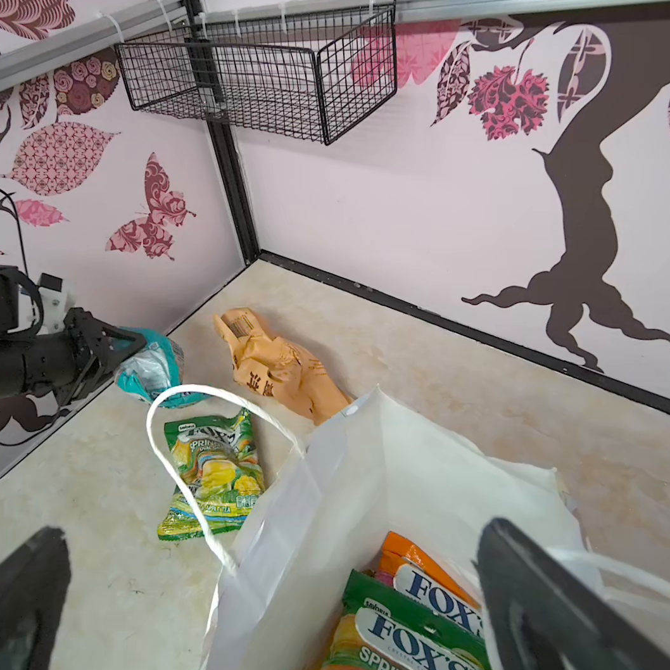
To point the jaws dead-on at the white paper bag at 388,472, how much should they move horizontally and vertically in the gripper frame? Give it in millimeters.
right by 100 millimeters / down by 190 millimeters
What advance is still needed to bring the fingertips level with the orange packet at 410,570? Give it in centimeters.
about 18.9 centimeters
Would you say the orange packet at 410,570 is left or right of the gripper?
right
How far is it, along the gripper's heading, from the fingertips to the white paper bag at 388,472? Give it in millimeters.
about 193 millimeters
